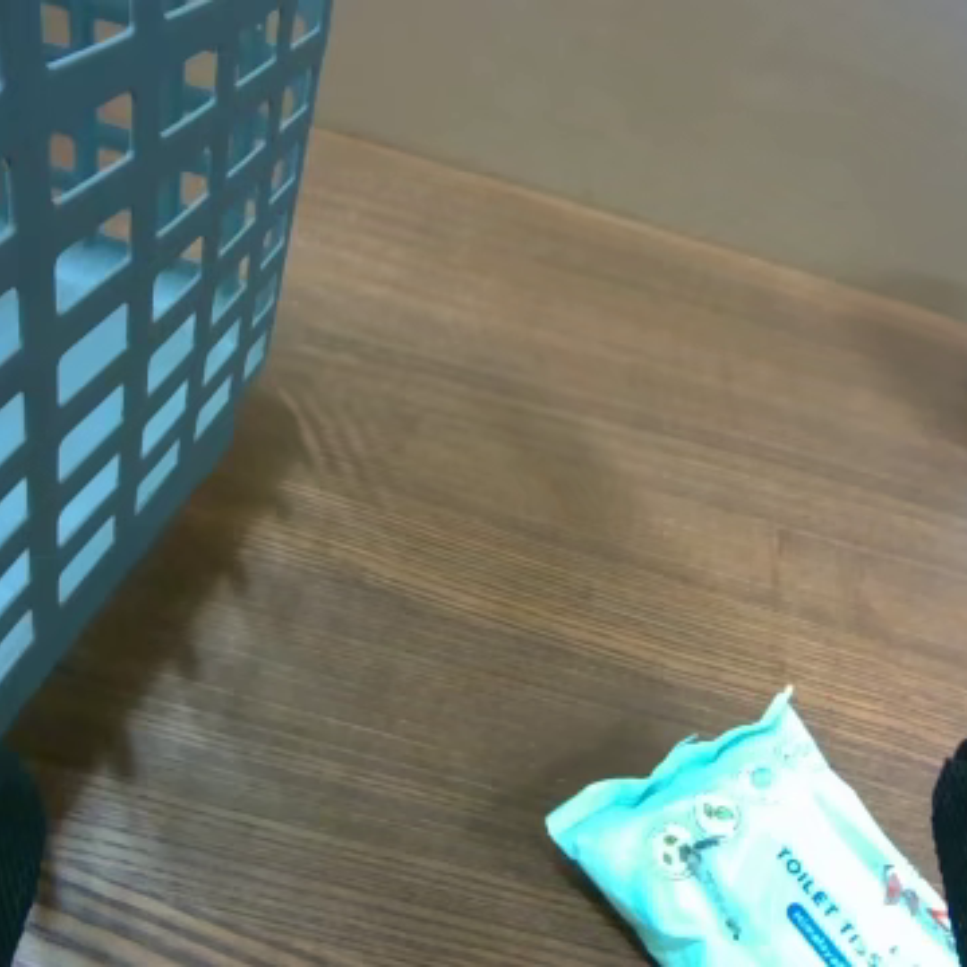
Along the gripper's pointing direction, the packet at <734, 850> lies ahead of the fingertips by nine centimetres.
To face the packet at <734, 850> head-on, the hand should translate six centimetres to the right and eleven centimetres down.
